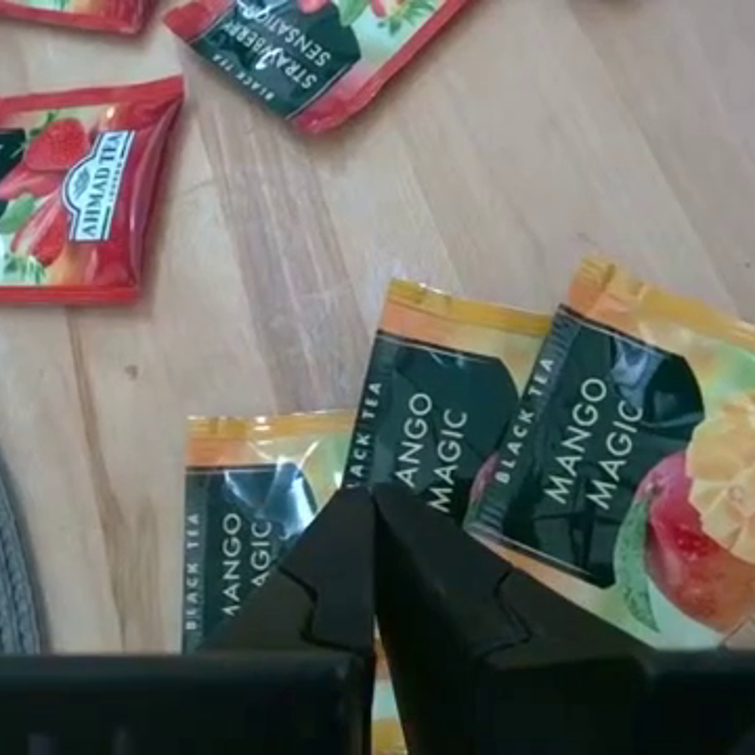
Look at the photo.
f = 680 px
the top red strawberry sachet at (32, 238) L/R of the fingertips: left
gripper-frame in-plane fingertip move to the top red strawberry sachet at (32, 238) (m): left: 0.083 and up: 0.030
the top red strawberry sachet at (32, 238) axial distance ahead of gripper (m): 0.088
